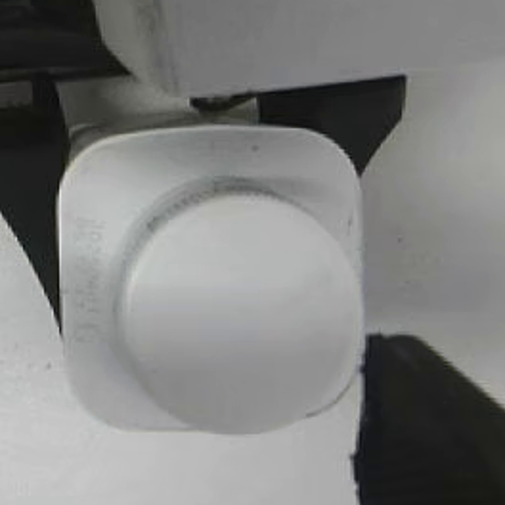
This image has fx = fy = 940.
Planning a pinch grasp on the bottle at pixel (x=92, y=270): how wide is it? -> ~5.6 centimeters
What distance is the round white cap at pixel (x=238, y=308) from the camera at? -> ~15.4 centimeters
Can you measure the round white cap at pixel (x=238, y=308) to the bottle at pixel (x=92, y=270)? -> ~3.3 centimeters
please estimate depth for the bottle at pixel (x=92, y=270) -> ~17.5 centimeters
